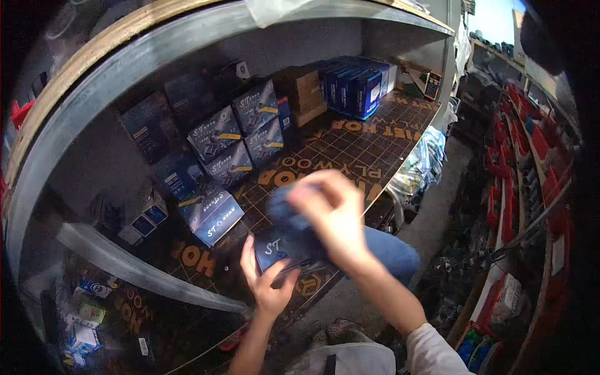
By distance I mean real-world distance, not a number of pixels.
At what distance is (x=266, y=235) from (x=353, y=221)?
11.6cm

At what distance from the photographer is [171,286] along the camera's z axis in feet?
0.49

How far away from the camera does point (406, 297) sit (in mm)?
206

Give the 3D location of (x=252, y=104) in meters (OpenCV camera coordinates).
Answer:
(-0.104, -0.209, 0.432)

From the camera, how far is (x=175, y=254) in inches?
16.87

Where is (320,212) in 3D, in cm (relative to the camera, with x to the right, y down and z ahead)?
(2.7, 2.4, 20.0)

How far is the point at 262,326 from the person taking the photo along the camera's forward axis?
0.872 ft

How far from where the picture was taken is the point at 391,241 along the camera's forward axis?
10.01 inches

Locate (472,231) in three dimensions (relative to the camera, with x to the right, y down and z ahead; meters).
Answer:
(1.451, 0.343, 1.017)

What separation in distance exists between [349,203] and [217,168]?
0.37m

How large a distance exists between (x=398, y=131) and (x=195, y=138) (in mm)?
638

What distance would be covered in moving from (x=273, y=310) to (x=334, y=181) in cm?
22.5

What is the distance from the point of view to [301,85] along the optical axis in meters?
0.64

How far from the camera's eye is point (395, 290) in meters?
0.20

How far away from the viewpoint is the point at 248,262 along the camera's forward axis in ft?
0.84

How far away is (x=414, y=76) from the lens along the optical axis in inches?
27.50

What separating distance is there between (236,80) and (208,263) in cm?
47.2
